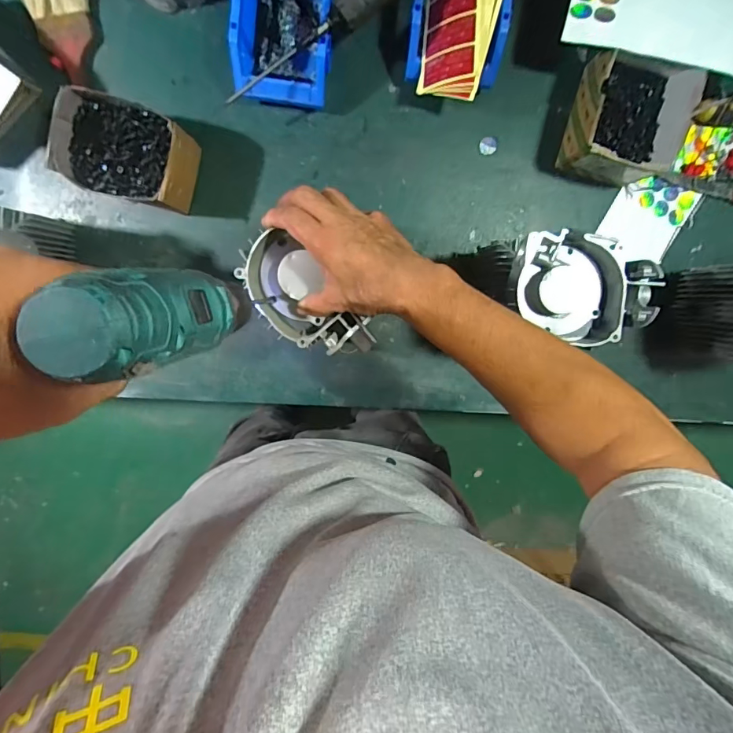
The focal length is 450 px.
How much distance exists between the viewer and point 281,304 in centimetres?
48.4

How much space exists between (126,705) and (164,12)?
75.4cm

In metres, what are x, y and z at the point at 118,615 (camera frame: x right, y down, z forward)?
(-0.120, 0.120, 0.217)

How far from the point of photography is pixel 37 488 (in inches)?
58.28

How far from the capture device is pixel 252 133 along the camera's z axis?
2.028 feet

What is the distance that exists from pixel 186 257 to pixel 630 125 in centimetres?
63.2

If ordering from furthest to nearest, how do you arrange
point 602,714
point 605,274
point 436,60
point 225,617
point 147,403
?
point 147,403
point 436,60
point 605,274
point 225,617
point 602,714

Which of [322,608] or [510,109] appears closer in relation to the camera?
[322,608]

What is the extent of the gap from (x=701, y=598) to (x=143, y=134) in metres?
0.687

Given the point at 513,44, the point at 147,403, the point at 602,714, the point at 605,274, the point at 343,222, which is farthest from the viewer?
the point at 147,403

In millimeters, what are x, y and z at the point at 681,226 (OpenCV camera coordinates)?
(459, -205, 653)

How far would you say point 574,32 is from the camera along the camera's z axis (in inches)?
20.55

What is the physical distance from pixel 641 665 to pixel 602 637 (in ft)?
0.056

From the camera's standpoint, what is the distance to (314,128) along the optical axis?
2.028 ft

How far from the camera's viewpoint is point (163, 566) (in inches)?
10.06

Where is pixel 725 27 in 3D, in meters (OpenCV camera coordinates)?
(0.401, -0.378, 0.501)

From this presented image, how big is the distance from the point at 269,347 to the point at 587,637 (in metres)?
0.534

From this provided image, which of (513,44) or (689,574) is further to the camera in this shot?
(513,44)

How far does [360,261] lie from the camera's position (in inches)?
15.65

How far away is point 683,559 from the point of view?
0.765 ft

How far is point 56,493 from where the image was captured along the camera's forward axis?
1.502 metres

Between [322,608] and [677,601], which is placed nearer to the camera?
[322,608]

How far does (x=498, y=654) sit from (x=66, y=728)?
166 mm
